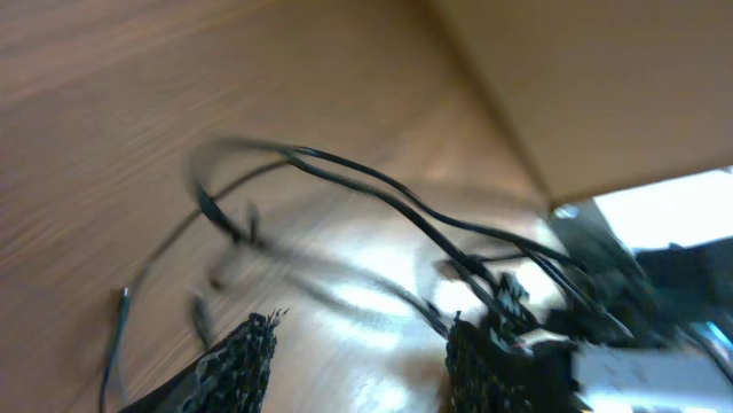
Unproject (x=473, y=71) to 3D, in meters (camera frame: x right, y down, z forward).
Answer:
(0.236, -0.301, 0.825)

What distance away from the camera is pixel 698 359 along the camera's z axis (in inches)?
14.81

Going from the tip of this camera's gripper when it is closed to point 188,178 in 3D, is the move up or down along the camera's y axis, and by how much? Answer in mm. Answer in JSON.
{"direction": "up", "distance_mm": 63}

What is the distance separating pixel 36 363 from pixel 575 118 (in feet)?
3.07

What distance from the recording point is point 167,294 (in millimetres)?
338

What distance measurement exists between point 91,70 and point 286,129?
0.20 meters

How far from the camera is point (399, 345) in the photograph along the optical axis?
49.5cm

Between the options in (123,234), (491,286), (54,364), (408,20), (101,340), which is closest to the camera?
(54,364)

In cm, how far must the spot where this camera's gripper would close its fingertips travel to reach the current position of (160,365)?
30.5

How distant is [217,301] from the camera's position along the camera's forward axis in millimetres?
364

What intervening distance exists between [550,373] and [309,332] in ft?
1.03

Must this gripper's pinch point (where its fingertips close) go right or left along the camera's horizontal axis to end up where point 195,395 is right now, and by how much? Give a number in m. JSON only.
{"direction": "left", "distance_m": 0.026}

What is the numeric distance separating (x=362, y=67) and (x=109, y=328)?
476mm

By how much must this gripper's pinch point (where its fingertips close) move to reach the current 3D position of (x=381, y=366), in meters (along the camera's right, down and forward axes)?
(0.019, 0.168, 0.374)

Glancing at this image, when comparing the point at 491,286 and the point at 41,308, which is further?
the point at 491,286

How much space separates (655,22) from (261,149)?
717 mm

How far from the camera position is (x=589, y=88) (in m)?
0.76

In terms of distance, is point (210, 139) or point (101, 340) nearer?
point (101, 340)

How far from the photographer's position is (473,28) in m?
0.81

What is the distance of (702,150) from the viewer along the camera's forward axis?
72.9cm

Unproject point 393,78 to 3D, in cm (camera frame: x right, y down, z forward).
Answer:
(4.4, -21.8, 63.1)

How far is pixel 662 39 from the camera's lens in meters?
0.66

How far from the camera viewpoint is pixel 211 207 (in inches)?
15.08

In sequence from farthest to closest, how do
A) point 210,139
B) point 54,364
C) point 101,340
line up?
point 210,139
point 101,340
point 54,364

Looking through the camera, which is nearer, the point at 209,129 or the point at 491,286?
the point at 209,129

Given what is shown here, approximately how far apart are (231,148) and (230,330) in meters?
0.19

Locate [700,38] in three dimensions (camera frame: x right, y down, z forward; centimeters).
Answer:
(57.2, -29.0, 63.4)
